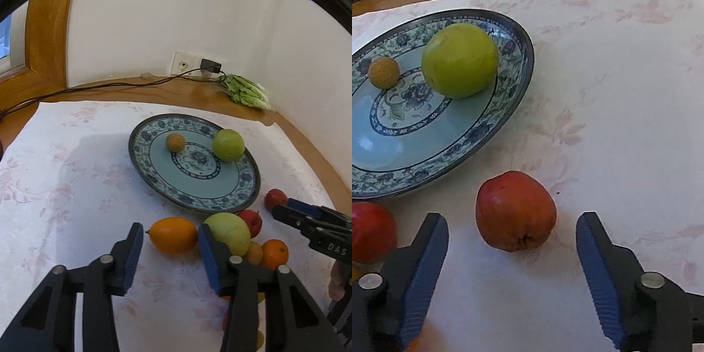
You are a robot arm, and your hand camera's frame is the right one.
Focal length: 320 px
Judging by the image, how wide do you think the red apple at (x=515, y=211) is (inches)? I'd put it at 1.3 in.
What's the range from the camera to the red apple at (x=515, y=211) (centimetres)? 11.7 cm, roughly.
